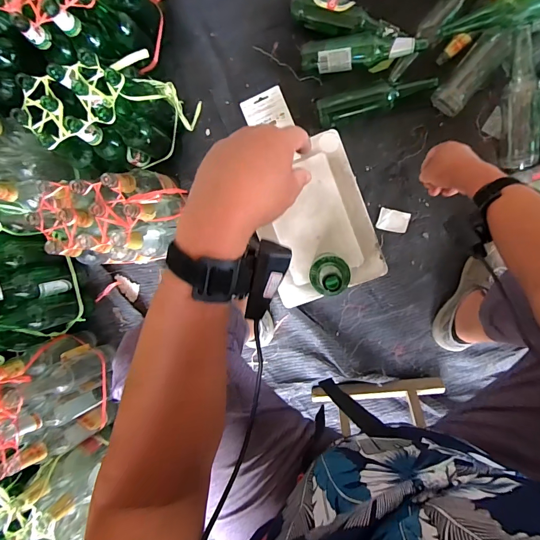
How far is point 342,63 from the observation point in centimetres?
76.4

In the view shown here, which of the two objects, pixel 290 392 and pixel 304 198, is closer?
pixel 304 198

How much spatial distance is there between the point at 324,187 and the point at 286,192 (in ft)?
1.476

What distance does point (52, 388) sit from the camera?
2.584ft

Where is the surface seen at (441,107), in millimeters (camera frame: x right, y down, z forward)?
(374, -354, 770)

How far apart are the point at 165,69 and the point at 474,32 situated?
690 millimetres

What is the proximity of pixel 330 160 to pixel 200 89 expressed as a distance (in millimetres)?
391

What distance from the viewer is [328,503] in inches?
12.87

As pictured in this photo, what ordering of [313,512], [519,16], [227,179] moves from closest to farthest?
[227,179]
[313,512]
[519,16]

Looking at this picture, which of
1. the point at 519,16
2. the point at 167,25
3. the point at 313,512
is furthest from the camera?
the point at 167,25

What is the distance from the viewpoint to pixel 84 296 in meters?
0.897

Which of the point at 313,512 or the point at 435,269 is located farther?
the point at 435,269

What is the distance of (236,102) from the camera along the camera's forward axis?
850 millimetres

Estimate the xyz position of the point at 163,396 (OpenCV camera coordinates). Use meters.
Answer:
(-0.087, 0.104, 0.291)

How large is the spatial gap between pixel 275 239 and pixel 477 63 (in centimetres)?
56.2

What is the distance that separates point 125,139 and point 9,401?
23.00 inches

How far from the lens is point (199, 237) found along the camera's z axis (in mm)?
279

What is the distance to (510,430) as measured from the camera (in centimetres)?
40.8

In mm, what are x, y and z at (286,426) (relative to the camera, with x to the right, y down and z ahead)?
(21, 199, 451)

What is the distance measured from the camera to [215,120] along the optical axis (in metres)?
0.867

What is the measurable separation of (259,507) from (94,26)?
0.921 metres

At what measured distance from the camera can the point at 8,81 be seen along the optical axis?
765 millimetres

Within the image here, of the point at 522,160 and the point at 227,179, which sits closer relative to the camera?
the point at 227,179
